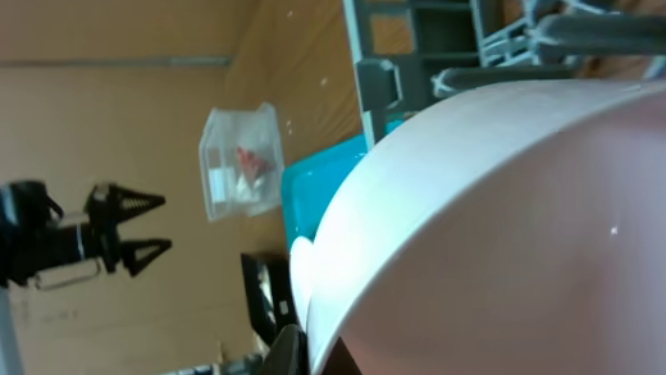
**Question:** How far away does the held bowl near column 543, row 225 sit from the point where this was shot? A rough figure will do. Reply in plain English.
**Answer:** The held bowl near column 543, row 225 appears at a camera distance of 14 cm.

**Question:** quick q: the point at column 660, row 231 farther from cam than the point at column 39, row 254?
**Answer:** no

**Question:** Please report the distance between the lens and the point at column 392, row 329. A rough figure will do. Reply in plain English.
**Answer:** Judging by eye, the point at column 392, row 329 is 14 cm from the camera.

